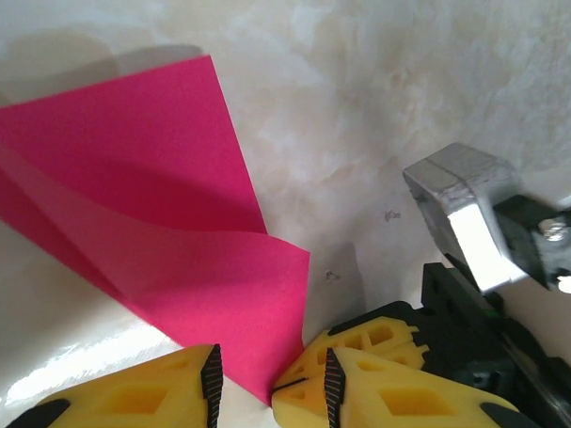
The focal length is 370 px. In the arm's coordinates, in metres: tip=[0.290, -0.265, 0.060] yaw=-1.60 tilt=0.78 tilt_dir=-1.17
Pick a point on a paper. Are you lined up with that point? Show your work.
Paper: at (166, 208)
Where the gripper would land if lowered vertically: (195, 318)
Offset right in the picture ≈ -0.007 m
Offset up in the picture ≈ 0.037 m
Picture right, in the arm's axes = (cos(yaw), sin(yaw)) = (cos(-1.60), sin(-1.60)) = (-0.029, -1.000)
Picture up, in the arm's axes = (-sin(yaw), cos(yaw)) = (1.000, -0.029)
Move = offset right × picture right + offset up × picture up = -0.007 × (-0.029, -1.000) + 0.037 × (1.000, -0.029) = (0.037, 0.006) m
New position = tip + move = (0.290, -0.265) + (0.037, 0.006) = (0.327, -0.259) m
Length of the move = √(0.037² + 0.006²) = 0.037 m
Lined up (within 0.02 m)? 0.037 ≥ 0.02, so no
